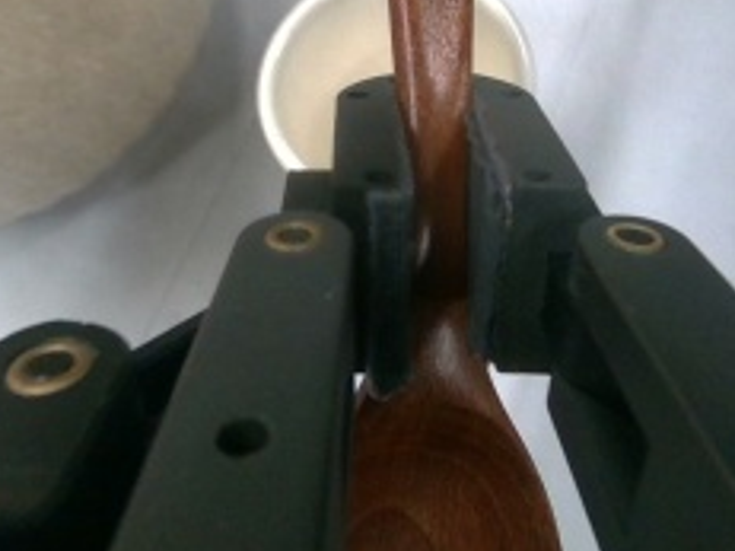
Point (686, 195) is 0.0 cm above the table.
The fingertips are 10.9 cm off the table.
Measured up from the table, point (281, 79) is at 6.6 cm.
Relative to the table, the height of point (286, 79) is 6.4 cm.
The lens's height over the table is 20.9 cm.
